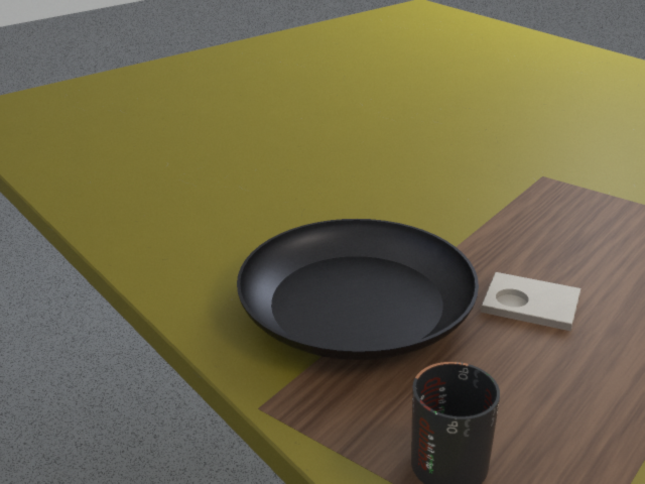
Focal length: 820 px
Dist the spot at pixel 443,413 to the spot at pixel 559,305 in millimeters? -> 200
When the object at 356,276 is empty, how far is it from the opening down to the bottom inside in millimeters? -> 27
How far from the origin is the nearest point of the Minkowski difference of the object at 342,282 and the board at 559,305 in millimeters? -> 14
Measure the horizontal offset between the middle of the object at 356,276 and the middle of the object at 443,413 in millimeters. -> 208
